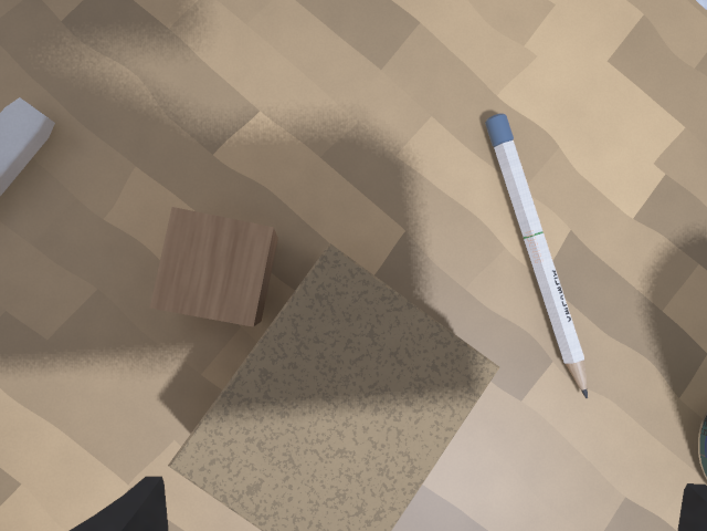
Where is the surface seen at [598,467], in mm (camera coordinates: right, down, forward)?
(99, 82, 208)

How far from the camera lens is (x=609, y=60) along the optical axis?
0.22 m

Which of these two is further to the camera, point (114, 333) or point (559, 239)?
point (559, 239)

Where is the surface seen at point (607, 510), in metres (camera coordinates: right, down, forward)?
(0.103, 0.099, 0.207)

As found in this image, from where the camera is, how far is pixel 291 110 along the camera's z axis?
20.4cm

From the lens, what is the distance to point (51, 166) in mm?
193

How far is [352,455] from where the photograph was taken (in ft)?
0.54

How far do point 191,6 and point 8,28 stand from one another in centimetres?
6.9

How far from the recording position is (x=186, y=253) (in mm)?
164

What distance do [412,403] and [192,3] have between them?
0.17m

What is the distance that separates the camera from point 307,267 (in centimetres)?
20.1

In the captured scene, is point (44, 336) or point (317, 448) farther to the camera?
point (44, 336)

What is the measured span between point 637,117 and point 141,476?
0.25 meters

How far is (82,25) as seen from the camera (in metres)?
0.20

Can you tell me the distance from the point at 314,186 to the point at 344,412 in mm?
88

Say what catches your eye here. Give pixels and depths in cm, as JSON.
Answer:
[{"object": "box", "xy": [336, 408], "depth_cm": 16.3}, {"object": "pencil", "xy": [537, 247], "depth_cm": 20.2}]

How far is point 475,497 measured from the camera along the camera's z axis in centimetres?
20.2

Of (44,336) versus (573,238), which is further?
(573,238)
